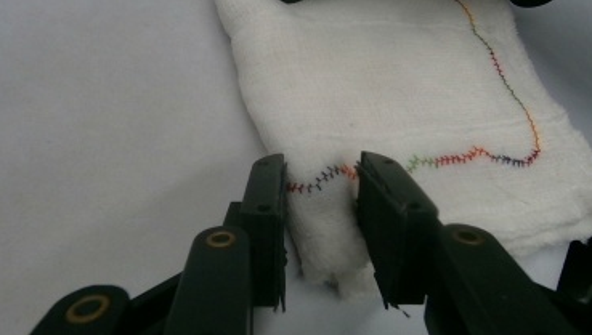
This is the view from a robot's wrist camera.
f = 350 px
Of the two, the cloth located at (x=395, y=74) and the spot at pixel (x=159, y=189), the farther is the cloth located at (x=395, y=74).
The real-world distance between the spot at pixel (x=159, y=189) and the cloth located at (x=395, y=74) is approximately 93 millimeters.
Measured from the camera, the spot at pixel (x=467, y=106) is 141 millimeters away.
Between the spot at pixel (x=26, y=23) and the spot at pixel (x=517, y=42), the lens is nearest to the spot at pixel (x=26, y=23).
The extra depth of the spot at pixel (x=332, y=239) over the spot at pixel (x=435, y=265) is 22 millimeters.
